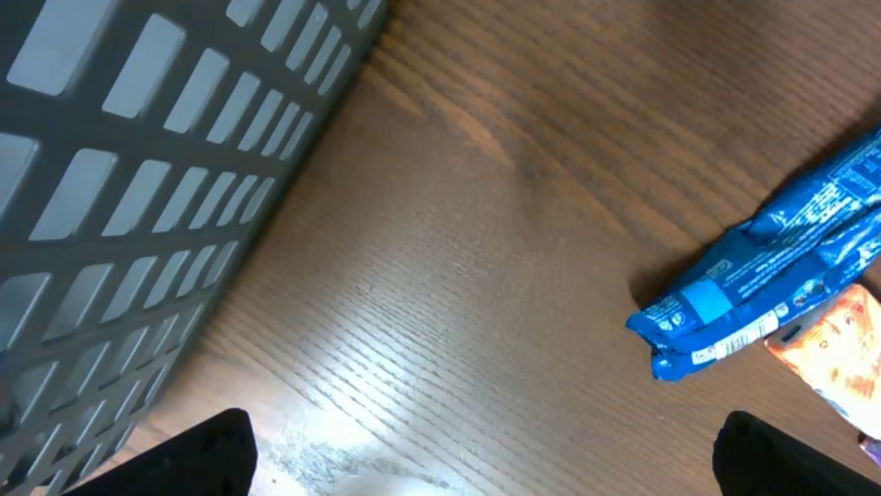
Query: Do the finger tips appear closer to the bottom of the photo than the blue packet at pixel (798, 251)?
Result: Yes.
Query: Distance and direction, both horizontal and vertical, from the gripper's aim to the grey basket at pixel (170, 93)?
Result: 3.3 inches to the left and 2.2 inches up to line up with the grey basket at pixel (170, 93).
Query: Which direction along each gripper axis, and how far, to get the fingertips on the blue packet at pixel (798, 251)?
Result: Using the gripper's own axes, the move from the fingertips to the blue packet at pixel (798, 251) is 6.7 inches to the right, 1.3 inches down and 6.4 inches forward.
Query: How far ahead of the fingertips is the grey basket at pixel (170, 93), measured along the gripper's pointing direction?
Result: Estimated 2.7 inches.
